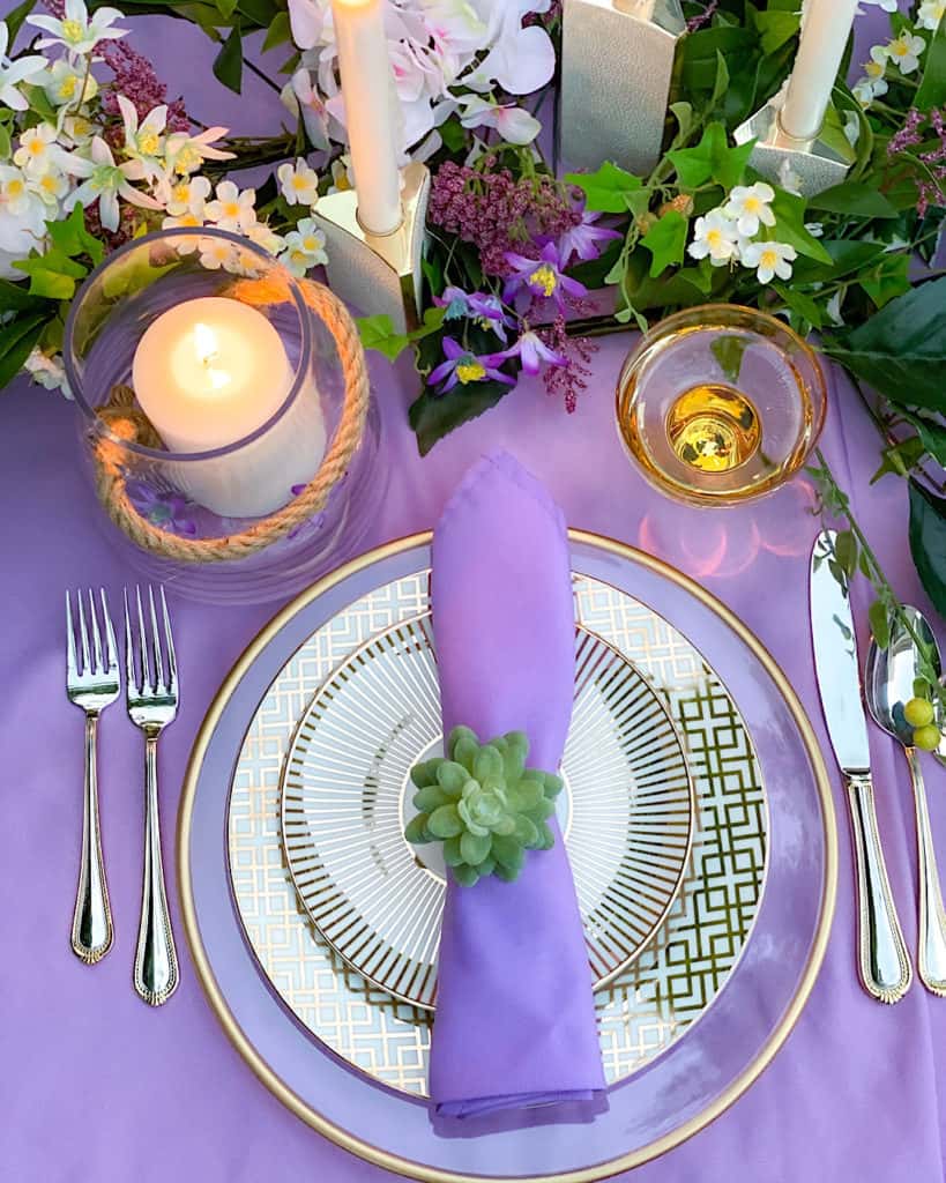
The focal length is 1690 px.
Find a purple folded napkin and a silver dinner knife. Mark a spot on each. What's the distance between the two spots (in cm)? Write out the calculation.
Purple folded napkin: at (497, 694), depth ~ 78.9 cm
Silver dinner knife: at (854, 765), depth ~ 83.8 cm
Difference in the image plane ~ 18.2 cm
Depth difference = 83.8 - 78.9 = 4.9 cm
Total distance = sqrt(difference in the image plane**2 + depth difference**2) = sqrt(18.2**2 + 4.9**2) = 18.8 cm
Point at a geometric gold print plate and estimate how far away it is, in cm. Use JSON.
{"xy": [639, 982], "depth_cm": 80.4}
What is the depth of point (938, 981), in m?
0.819
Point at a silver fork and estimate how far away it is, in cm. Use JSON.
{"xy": [153, 722], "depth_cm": 85.0}
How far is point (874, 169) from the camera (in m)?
0.817
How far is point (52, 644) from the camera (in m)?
0.872
